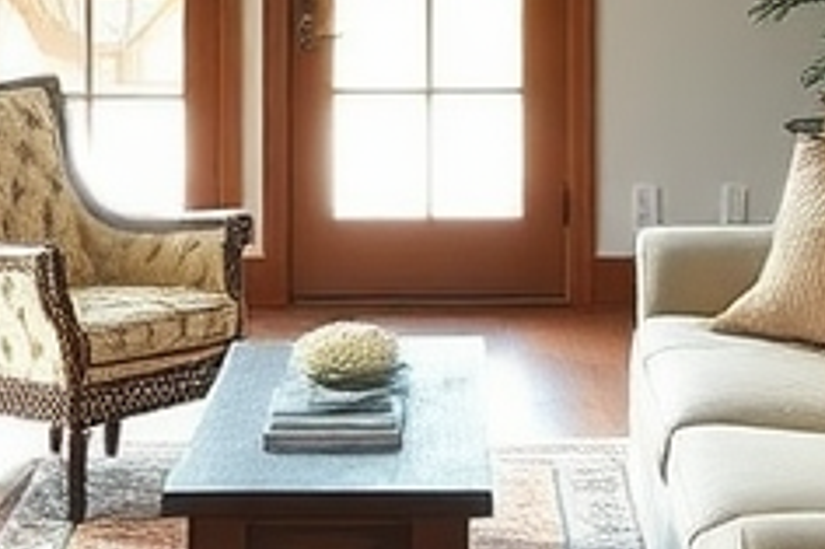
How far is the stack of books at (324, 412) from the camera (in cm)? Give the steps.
Edge pixels: (265, 415), (405, 415)
Physical size ≈ 25.1 cm
Apparent size = 405 - 265 = 140 px
Focal length ≈ 2910 px
Distance from the camera = focal length · physical size / apparent size = 2910 · 25.1 / 140 = 521.7 cm
